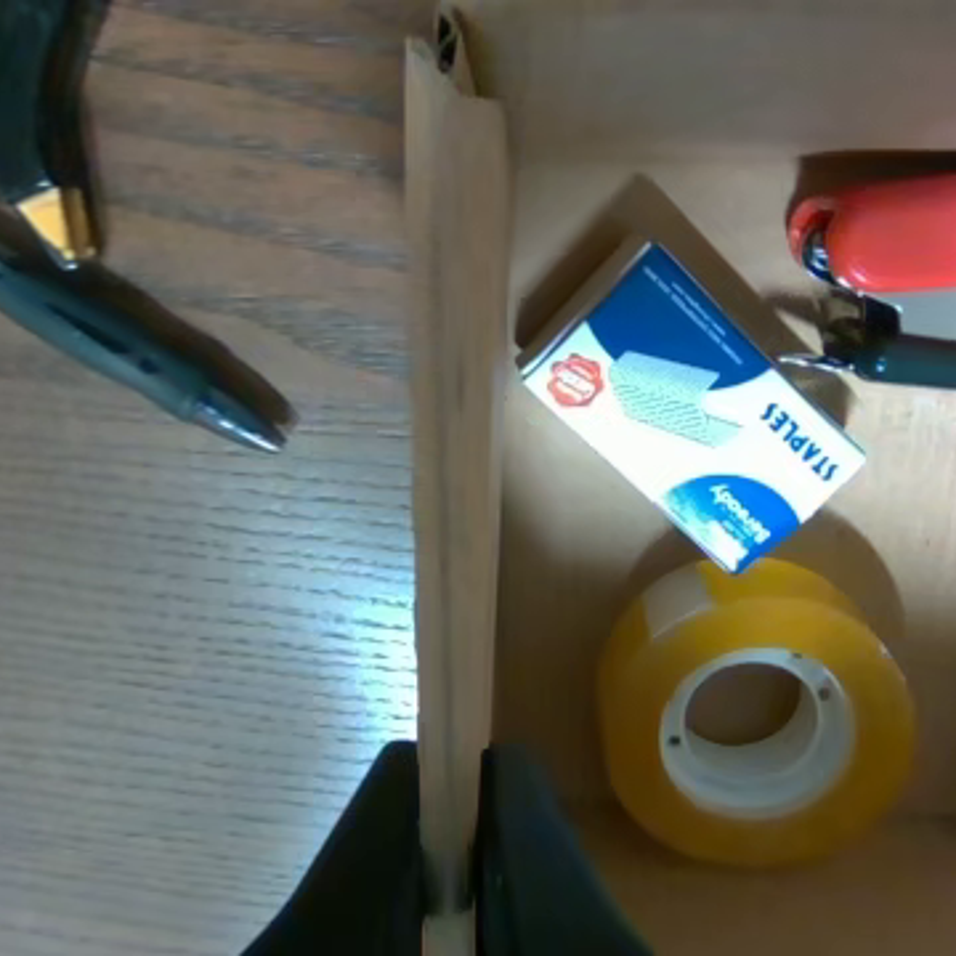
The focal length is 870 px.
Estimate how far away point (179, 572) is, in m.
0.173
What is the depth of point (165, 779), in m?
0.188
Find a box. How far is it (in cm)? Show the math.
Position in the image: (643, 367)
Endpoints: (577, 298), (800, 521)
Size in the image = sqrt((800 - 577)^2 + (521 - 298)^2) = 315 px
Actual size ≈ 5.2 cm
Depth = focal length * actual size / size in the image = 870 * 5.2 / 315 = 14.4 cm
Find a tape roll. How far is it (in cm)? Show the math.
Position in the image: (755, 805)
Endpoints: (605, 726), (908, 696)
Size in the image = sqrt((908 - 605)^2 + (726 - 696)^2) = 304 px
Actual size ≈ 5.2 cm
Depth = focal length * actual size / size in the image = 870 * 5.2 / 304 = 14.9 cm
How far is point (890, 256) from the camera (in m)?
0.123
